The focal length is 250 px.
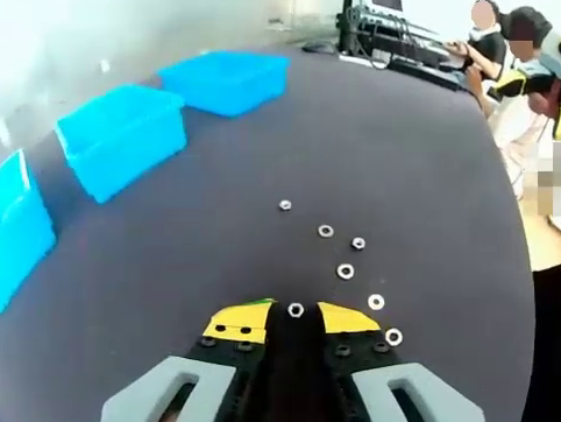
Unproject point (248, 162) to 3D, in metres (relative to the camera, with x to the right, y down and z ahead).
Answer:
(-0.030, -0.045, 0.226)

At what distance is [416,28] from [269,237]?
0.69 m

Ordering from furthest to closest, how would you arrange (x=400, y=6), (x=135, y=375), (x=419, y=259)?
1. (x=400, y=6)
2. (x=419, y=259)
3. (x=135, y=375)

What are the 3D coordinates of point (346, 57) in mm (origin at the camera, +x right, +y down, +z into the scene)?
(163, -393, 531)

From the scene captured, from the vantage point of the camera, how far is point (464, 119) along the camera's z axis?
33.8 cm

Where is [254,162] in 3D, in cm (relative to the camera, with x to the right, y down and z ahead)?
(-2.5, -4.5, 22.6)

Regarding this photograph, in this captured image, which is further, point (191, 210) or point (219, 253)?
point (191, 210)

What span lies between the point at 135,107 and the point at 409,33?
66.9 cm

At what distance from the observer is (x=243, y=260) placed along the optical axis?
0.16 meters

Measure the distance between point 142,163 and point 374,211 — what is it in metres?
0.21

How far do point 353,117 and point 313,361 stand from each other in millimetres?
286

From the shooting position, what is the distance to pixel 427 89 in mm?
434

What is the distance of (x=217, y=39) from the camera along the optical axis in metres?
0.57

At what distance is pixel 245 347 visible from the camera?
74 millimetres

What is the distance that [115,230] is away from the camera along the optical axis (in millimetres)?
169

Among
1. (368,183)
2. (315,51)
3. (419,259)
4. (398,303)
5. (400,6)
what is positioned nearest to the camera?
(398,303)

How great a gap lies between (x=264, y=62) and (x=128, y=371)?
0.39 m

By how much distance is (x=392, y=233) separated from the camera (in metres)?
0.17

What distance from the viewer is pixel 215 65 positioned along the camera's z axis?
1.198 feet

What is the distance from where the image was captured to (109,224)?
17.3cm

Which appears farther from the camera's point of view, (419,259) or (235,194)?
(235,194)

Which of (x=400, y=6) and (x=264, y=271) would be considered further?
(x=400, y=6)

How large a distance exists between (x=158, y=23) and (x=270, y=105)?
40.2cm
